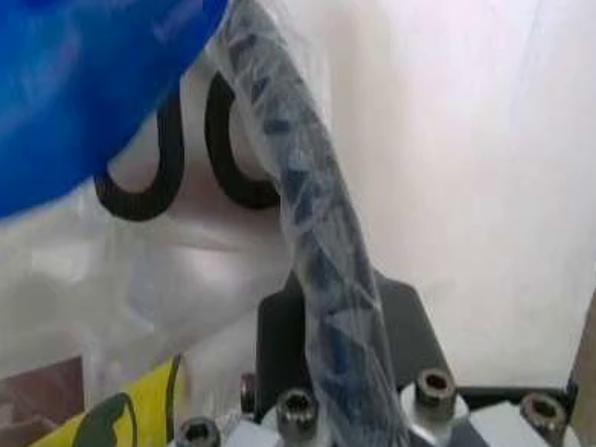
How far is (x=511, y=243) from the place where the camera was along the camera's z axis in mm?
531

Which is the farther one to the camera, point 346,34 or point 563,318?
point 563,318

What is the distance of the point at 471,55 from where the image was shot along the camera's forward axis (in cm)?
46.2

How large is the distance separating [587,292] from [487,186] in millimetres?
163

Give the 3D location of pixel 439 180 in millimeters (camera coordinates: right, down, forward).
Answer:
(141, -31, 504)

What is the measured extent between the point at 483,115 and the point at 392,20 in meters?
0.113

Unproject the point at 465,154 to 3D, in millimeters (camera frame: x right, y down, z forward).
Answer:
(163, -49, 495)

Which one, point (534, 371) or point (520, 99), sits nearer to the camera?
point (520, 99)

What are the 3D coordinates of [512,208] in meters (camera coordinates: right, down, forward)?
(0.219, -0.011, 0.516)

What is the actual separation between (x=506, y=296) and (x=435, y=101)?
7.69 inches

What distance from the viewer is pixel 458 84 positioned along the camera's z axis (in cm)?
47.1

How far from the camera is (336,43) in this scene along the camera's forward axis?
45.6 centimetres

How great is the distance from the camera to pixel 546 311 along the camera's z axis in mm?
563

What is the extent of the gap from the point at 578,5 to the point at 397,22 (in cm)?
15.6

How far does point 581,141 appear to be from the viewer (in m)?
0.493

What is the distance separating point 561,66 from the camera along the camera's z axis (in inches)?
18.40

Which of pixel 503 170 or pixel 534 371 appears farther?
pixel 534 371

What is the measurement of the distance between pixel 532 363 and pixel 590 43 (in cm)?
27.6

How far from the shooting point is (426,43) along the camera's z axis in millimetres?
458

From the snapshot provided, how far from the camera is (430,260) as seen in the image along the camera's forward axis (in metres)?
0.536

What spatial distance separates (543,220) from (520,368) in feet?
0.488
